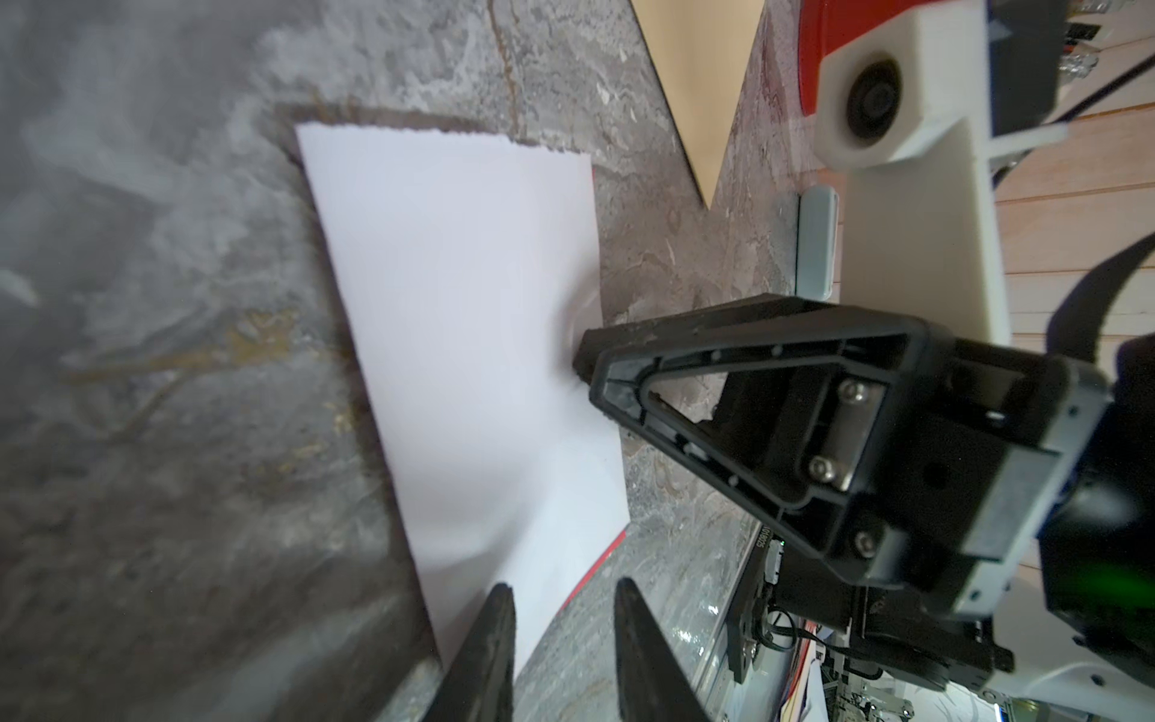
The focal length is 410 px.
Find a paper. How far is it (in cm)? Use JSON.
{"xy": [459, 221], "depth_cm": 8.9}
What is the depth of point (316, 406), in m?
0.070
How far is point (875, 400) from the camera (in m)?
0.103
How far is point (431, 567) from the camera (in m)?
0.090
